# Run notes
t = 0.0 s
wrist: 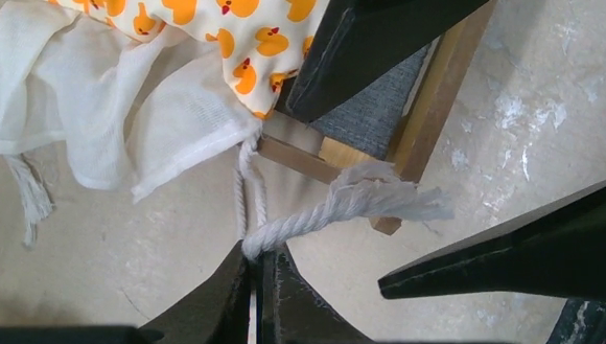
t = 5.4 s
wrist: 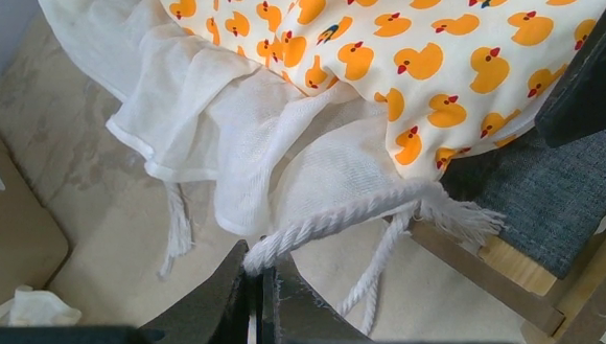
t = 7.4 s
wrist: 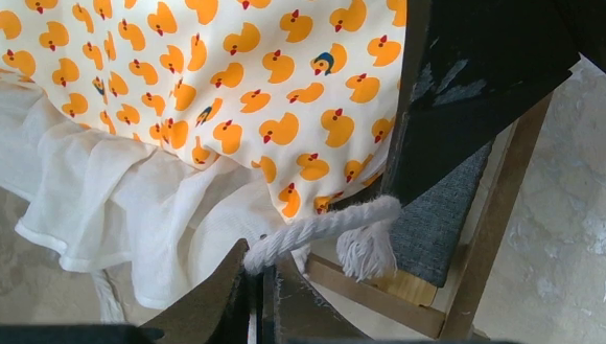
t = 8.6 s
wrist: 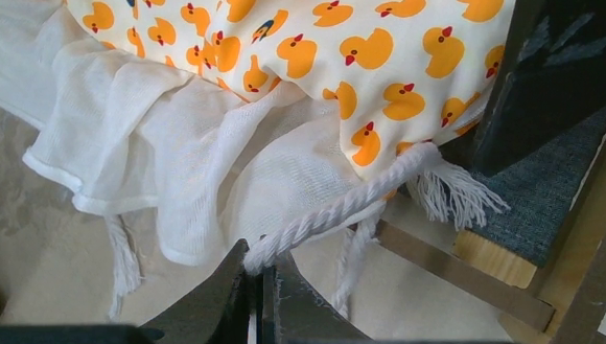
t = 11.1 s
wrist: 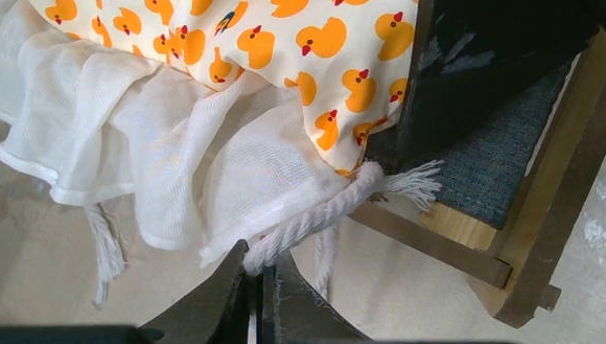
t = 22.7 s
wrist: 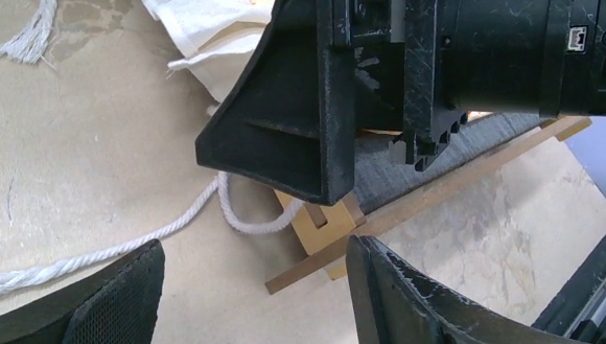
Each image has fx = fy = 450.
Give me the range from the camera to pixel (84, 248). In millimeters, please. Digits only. 263
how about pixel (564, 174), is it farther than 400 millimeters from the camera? yes
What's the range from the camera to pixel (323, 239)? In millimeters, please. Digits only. 262
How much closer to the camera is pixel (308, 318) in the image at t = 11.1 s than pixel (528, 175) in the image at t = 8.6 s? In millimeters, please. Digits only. 93
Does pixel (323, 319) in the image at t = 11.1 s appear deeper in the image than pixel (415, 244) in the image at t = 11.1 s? no
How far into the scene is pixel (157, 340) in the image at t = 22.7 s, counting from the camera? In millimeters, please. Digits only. 260
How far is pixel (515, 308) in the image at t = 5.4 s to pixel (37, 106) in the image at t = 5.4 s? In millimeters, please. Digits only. 469
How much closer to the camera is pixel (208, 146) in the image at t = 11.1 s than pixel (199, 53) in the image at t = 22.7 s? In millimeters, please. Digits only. 61
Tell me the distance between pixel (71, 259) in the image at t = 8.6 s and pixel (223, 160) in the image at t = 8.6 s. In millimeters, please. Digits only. 225
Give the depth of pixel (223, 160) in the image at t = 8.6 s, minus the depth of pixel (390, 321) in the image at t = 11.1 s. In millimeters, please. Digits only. -92
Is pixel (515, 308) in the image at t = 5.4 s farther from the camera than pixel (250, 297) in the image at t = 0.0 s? yes
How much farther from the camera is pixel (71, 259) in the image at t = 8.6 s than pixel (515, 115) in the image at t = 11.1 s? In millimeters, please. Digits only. 148
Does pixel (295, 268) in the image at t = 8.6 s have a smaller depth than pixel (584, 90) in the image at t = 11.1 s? yes
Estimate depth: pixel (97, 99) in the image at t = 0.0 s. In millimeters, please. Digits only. 204
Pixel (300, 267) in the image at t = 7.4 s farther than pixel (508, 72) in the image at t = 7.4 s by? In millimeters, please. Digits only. 69
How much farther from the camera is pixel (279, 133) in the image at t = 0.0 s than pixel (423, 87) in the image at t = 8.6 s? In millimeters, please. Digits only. 91
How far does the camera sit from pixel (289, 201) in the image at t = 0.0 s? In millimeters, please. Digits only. 316
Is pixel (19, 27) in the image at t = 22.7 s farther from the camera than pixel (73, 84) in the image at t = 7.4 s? yes
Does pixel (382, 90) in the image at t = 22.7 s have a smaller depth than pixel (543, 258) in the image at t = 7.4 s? yes
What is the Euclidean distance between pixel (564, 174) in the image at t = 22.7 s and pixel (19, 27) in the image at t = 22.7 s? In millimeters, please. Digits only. 617
